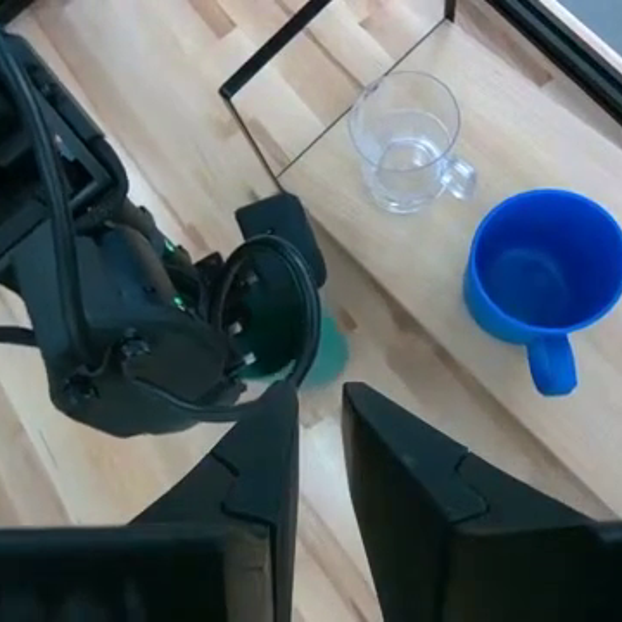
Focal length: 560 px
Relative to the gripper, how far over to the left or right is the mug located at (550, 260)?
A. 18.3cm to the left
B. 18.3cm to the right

B. 18.3cm to the right

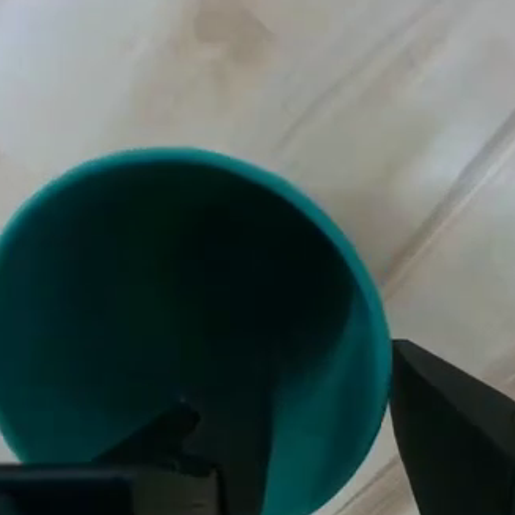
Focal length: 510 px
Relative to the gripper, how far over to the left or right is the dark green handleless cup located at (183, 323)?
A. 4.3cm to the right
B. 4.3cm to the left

B. 4.3cm to the left

